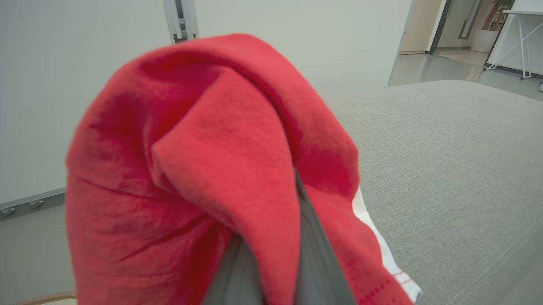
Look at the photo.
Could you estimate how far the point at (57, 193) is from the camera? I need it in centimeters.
66.2 centimeters
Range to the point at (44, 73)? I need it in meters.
0.493 meters
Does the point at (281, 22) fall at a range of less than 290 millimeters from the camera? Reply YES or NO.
NO
